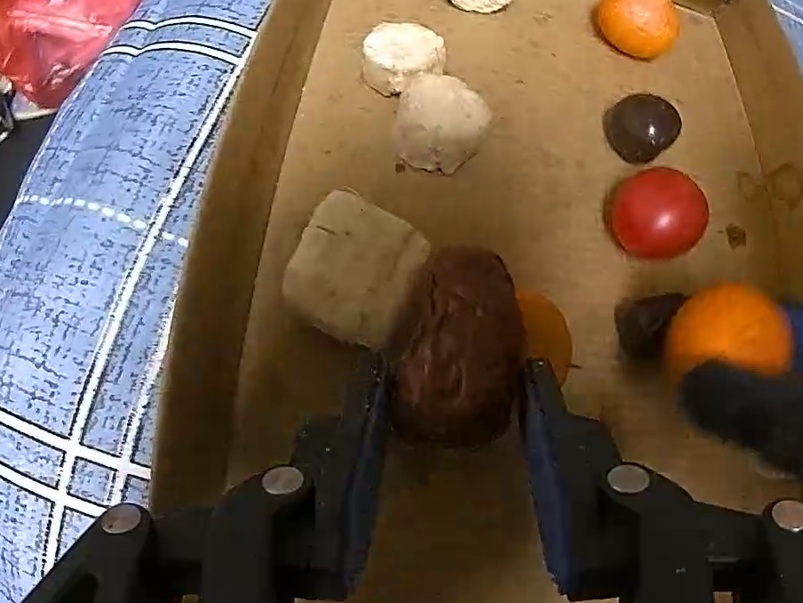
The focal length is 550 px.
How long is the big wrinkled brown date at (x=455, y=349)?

0.044m

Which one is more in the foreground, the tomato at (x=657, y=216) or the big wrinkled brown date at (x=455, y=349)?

the big wrinkled brown date

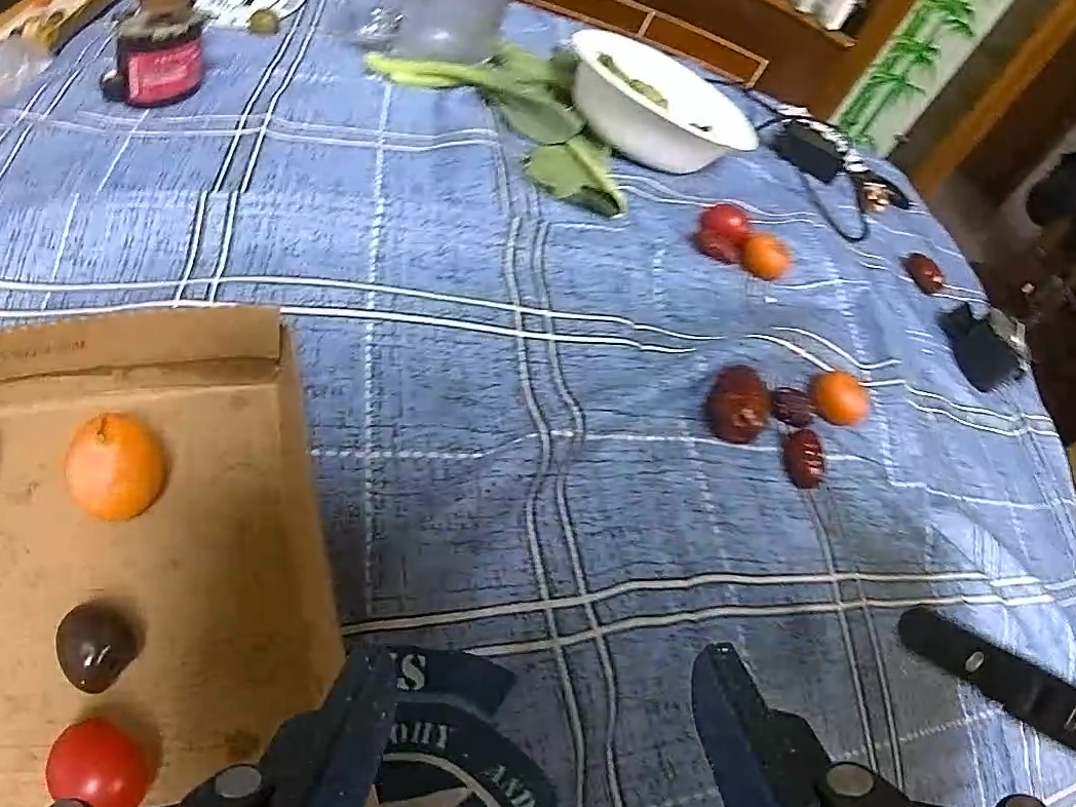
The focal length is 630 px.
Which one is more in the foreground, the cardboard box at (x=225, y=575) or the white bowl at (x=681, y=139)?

the cardboard box

